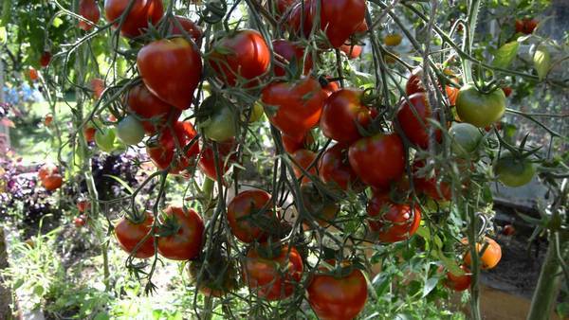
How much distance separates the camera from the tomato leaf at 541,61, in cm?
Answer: Approximately 98.5 cm
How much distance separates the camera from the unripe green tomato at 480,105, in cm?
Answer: Approximately 90.3 cm
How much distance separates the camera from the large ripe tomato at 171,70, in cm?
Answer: Approximately 86.8 cm
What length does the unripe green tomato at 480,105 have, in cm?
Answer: Approximately 5.7 cm
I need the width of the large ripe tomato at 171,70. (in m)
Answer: Approximately 0.070 m
